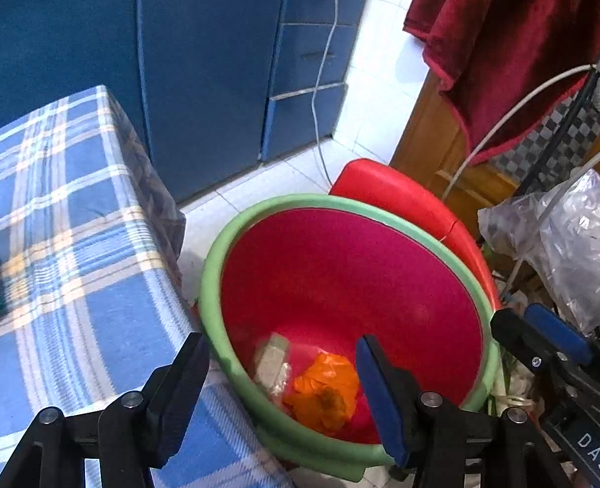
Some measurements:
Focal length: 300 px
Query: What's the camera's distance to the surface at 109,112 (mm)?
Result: Roughly 231 mm.
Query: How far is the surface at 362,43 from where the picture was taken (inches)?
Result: Roughly 36.1 in.
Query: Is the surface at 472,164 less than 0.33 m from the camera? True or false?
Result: False.
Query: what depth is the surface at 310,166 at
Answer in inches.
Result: Roughly 44.4 in.
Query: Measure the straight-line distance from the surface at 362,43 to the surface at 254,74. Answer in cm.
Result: Roughly 47.8 cm.
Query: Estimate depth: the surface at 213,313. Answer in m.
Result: Roughly 0.184 m.
